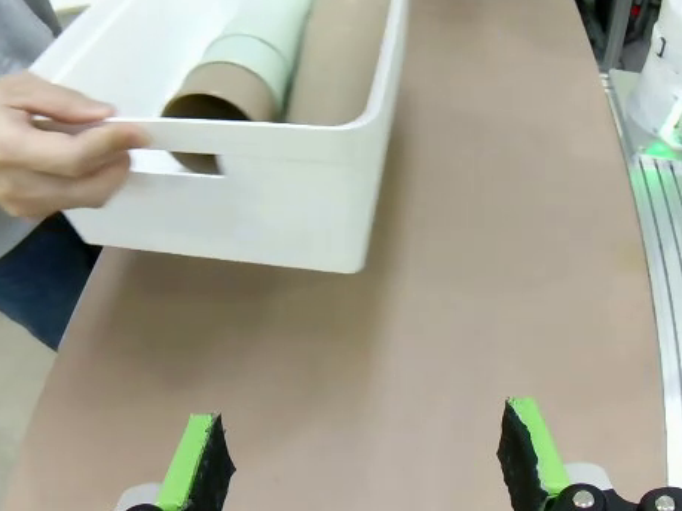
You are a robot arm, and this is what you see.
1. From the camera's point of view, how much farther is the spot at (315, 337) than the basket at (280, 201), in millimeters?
About 170mm
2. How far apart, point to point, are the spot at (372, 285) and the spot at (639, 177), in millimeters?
About 537mm
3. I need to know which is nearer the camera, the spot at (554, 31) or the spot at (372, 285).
The spot at (372, 285)
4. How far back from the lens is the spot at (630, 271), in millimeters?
About 515mm
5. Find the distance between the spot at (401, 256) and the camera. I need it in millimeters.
About 548mm
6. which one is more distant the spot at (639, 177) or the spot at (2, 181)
The spot at (639, 177)
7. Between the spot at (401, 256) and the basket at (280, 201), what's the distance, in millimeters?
About 242mm
